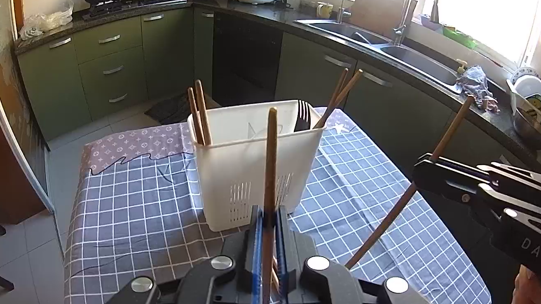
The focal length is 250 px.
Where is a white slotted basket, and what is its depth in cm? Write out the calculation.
Pixel: (231, 165)
Endpoints: (197, 173), (316, 151)
Size in pixels = sqrt((316 - 197)**2 + (173 - 151)**2) = 121 px
Physical size ~ 13.4 cm
Distance from the camera = focal length * physical size / size in pixels = 250 * 13.4 / 121 = 27.7 cm
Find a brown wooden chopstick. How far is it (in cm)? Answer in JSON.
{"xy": [202, 106], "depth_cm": 19.1}
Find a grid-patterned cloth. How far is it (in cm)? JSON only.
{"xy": [137, 213], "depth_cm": 33.5}
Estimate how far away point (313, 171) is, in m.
0.45
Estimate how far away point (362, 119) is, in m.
0.97
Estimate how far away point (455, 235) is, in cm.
76.9
